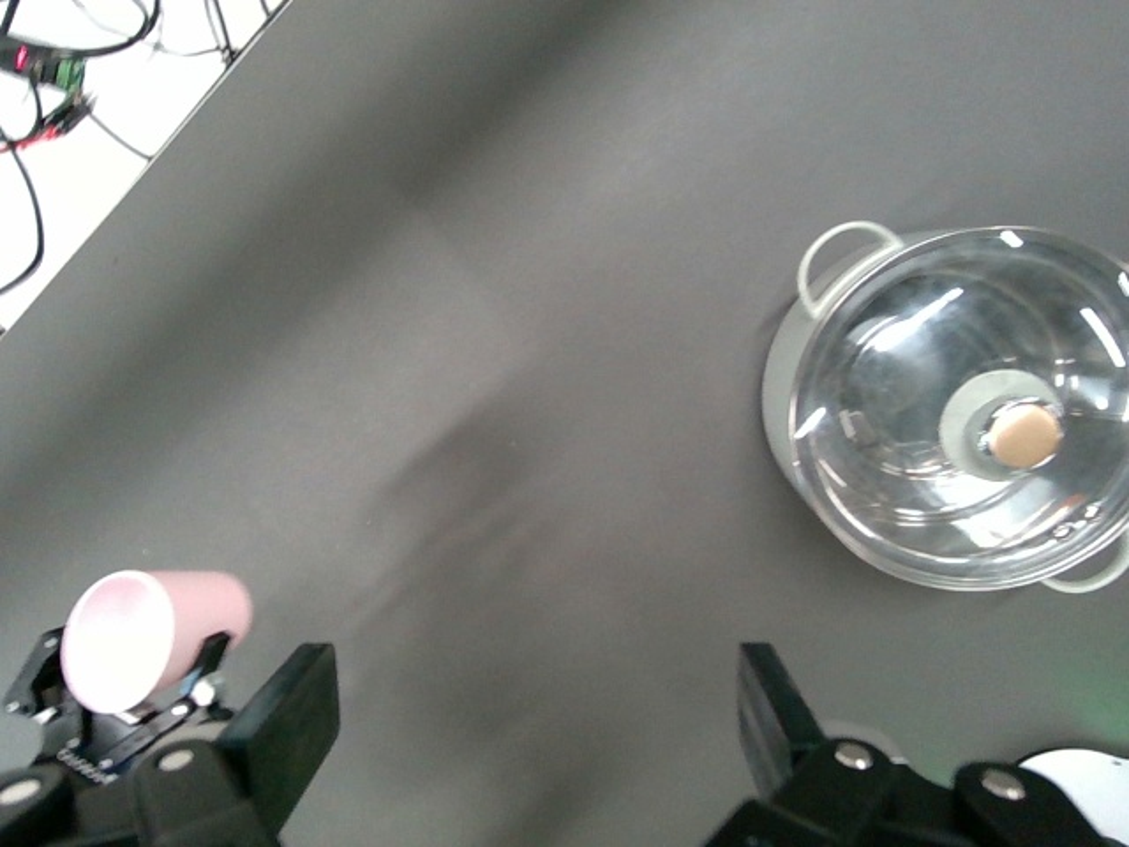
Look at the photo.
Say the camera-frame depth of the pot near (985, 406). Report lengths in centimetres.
39
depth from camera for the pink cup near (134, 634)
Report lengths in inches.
15
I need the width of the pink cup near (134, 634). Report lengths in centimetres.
7
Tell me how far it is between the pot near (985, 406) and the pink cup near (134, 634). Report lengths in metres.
0.50
